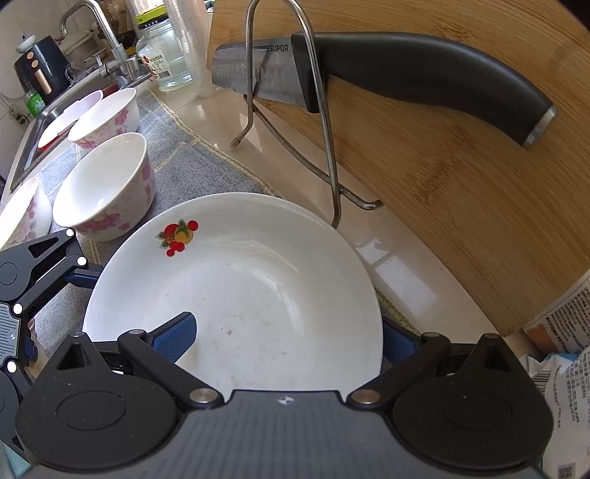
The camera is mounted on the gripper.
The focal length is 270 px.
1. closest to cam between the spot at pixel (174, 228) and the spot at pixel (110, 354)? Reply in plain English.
The spot at pixel (110, 354) is closer.
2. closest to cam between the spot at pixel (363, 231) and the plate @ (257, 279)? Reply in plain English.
The plate @ (257, 279) is closer.
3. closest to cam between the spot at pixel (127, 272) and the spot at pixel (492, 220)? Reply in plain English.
The spot at pixel (492, 220) is closer.
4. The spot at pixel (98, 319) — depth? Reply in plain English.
It's roughly 12.2 cm from the lens.
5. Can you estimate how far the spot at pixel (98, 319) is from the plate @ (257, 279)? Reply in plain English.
Looks like 9.7 cm.
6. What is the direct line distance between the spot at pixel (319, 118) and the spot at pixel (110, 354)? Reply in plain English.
Best guess: 14.9 cm.
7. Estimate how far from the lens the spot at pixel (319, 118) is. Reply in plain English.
14.1 cm.
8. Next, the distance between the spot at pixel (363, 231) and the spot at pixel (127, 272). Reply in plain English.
They're about 15.4 cm apart.
